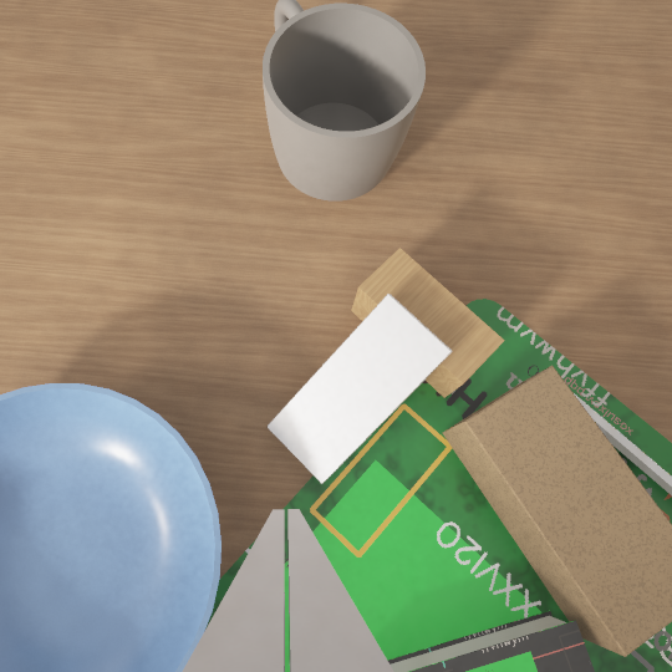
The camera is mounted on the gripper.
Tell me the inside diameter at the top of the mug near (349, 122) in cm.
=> 8.1 cm.
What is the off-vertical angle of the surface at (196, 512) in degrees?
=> 40°.
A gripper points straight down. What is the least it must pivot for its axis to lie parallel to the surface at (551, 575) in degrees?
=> 0°.
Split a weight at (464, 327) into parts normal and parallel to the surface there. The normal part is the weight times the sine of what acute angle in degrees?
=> 90°.
